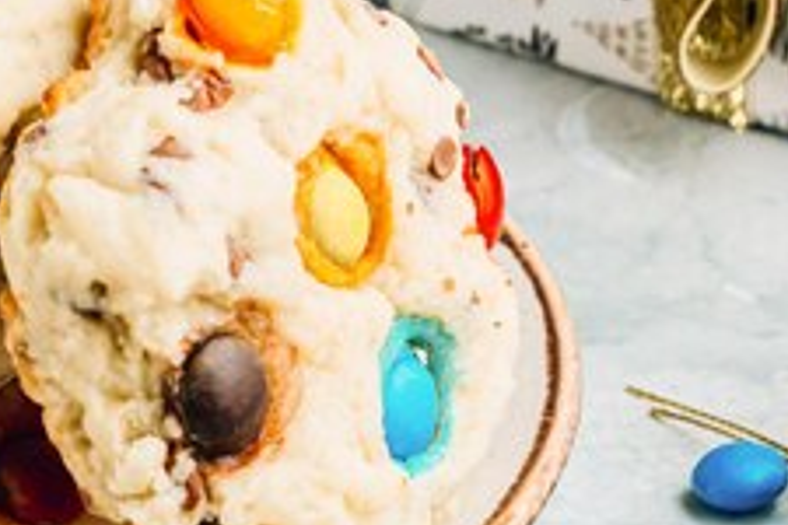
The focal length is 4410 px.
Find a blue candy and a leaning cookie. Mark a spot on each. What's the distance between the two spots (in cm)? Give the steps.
Blue candy: pixel (415, 390), depth ≈ 46.7 cm
Leaning cookie: pixel (257, 288), depth ≈ 45.1 cm
Difference across the image ≈ 2.0 cm
Depth difference = 46.7 - 45.1 = 1.6 cm
Straight-line distance = √(difference across the image² + depth difference²) = √(2.0² + 1.6²) = 2.6 cm
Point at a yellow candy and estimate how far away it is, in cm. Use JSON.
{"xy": [344, 211], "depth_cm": 46.1}
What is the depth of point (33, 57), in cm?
46.5
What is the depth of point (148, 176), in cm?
44.8
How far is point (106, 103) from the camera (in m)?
0.452
